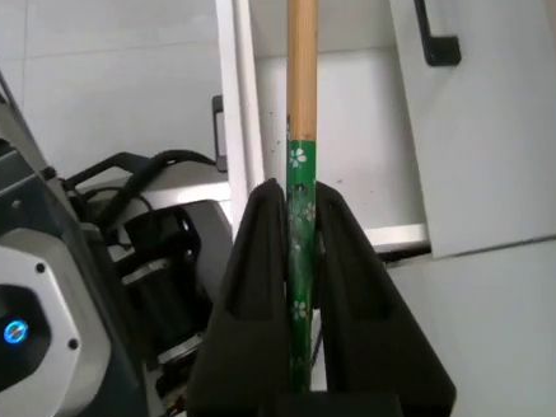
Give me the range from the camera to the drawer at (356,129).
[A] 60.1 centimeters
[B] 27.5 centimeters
A
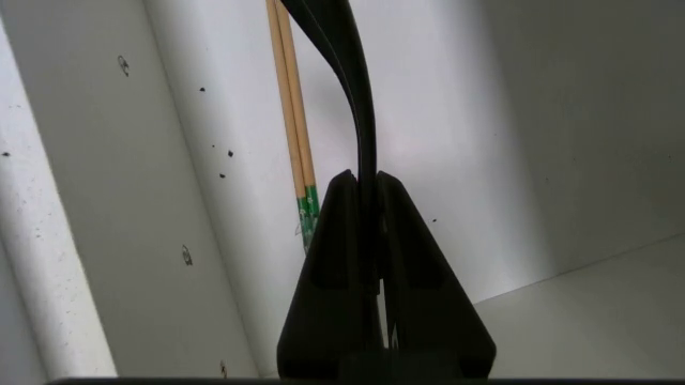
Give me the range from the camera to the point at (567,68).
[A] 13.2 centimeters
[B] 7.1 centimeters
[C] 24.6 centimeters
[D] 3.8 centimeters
C
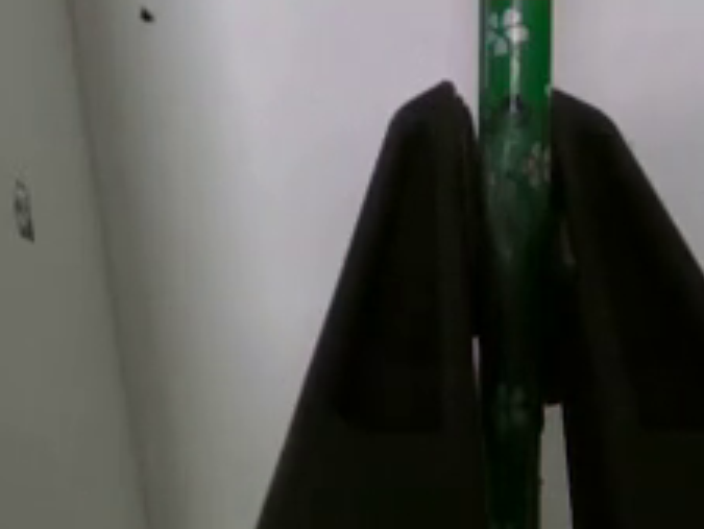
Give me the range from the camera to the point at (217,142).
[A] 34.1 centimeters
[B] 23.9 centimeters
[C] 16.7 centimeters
B
